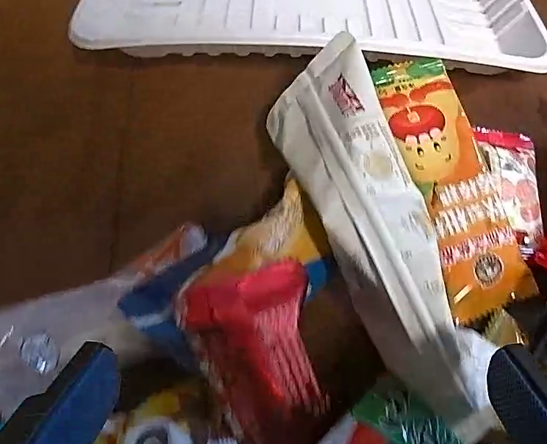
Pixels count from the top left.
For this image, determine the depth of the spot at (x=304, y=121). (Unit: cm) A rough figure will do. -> Approximately 18 centimetres.
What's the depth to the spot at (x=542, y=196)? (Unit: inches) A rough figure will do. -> Approximately 9 inches.
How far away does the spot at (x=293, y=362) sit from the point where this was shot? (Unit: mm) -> Approximately 155 millimetres.
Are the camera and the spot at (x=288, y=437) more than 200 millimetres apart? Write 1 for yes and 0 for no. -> 0
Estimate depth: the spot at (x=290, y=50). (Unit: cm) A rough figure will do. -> Approximately 25 centimetres.
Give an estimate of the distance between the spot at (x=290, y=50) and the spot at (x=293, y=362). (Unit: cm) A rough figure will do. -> Approximately 17 centimetres.
